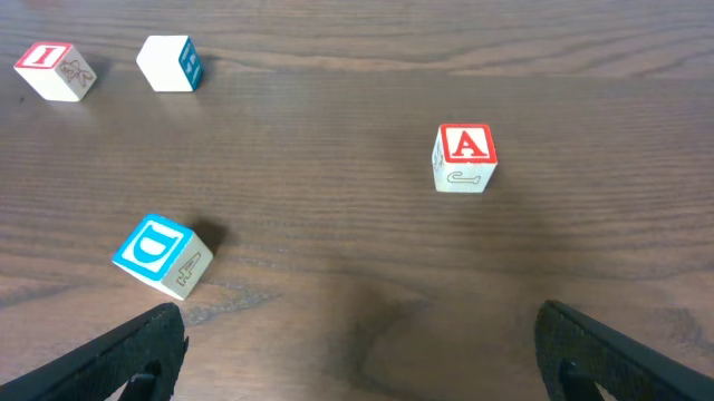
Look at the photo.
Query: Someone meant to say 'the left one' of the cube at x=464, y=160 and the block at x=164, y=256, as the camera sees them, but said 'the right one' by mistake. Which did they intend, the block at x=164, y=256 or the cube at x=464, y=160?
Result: the block
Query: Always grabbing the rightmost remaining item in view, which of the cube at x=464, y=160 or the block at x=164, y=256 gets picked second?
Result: the block
